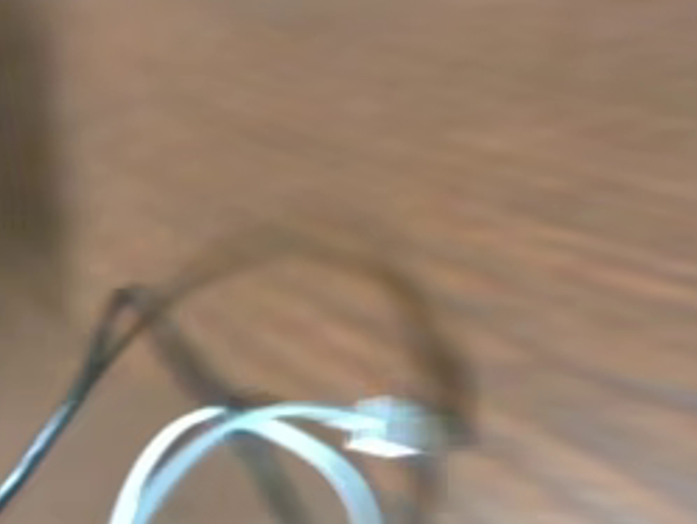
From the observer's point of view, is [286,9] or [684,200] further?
[286,9]

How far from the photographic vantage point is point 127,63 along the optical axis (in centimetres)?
40.0

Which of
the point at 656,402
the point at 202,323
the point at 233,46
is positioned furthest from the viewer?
the point at 233,46

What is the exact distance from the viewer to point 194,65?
1.229 ft

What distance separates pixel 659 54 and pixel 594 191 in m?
0.044

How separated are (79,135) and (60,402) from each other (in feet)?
0.362

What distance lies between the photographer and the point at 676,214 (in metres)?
0.239

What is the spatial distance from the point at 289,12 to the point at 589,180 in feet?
0.473

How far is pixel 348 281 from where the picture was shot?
0.302 m

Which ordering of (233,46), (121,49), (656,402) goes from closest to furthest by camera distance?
(656,402) → (233,46) → (121,49)

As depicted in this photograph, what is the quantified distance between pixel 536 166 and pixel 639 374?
0.236 feet

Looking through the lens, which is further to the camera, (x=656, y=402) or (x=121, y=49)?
(x=121, y=49)

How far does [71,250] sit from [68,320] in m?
0.029

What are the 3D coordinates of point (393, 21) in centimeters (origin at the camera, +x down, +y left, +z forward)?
(-8.1, -1.7, 31.9)

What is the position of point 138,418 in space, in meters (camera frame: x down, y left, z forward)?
(0.057, 0.073, 0.343)

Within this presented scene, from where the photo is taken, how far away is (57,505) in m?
0.357

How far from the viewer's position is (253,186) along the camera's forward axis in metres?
0.338

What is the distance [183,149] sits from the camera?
0.366 metres

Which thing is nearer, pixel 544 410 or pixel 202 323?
pixel 544 410

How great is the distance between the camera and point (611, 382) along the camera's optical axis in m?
0.238

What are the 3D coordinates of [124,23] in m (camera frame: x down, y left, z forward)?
(-0.097, 0.088, 0.408)

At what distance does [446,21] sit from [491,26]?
0.018m

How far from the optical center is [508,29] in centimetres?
29.0
